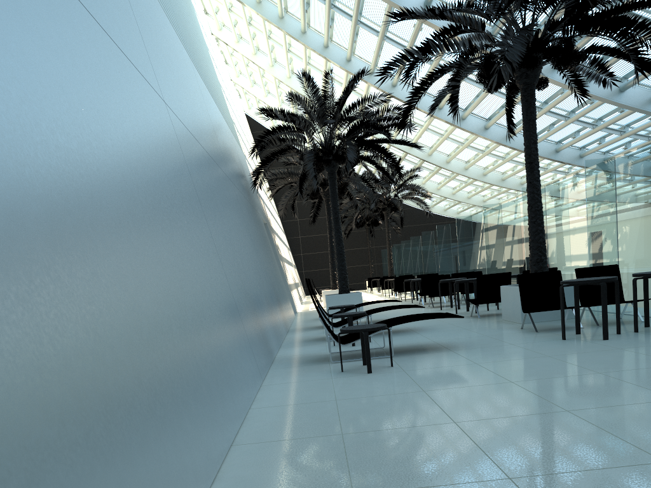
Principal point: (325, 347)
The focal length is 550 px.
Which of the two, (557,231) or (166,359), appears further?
(557,231)

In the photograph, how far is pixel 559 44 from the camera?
8.96 metres

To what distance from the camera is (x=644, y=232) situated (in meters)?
8.69

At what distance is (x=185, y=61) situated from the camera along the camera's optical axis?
9.73 metres

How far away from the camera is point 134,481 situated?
223 cm

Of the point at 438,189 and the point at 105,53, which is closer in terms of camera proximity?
the point at 105,53

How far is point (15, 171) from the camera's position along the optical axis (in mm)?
2090

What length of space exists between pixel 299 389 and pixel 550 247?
338 inches

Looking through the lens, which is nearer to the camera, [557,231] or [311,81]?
[557,231]

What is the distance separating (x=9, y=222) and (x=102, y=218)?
978 mm

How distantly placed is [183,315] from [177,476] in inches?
56.9

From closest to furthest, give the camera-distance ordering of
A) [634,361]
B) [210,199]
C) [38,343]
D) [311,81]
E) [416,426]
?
[38,343]
[416,426]
[634,361]
[210,199]
[311,81]

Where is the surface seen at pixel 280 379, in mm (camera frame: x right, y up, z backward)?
(-531, -378, -6562)

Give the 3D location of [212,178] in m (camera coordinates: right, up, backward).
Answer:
(-1.64, 2.45, -8.02)

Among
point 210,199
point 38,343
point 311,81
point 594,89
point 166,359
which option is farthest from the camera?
point 594,89

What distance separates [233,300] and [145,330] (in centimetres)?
333

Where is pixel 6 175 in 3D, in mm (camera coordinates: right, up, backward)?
(-1158, 624, -2010)

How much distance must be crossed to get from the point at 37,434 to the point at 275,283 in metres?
12.2

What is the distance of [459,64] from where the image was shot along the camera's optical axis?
8675 millimetres

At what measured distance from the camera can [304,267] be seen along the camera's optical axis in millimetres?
40001

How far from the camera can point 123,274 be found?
2.91 m

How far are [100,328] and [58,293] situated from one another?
1.02 feet

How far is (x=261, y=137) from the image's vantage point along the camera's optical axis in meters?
14.9
